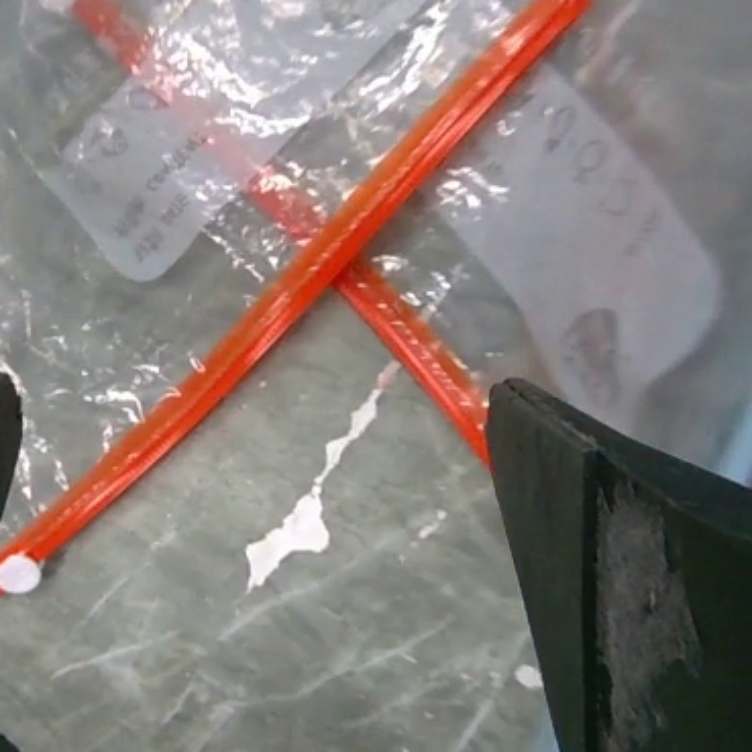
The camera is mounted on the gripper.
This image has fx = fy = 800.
- Robot, is the white label at 555,202 under 7 inches from your finger tips? Write 1 for yes and 0 for no.
= 1
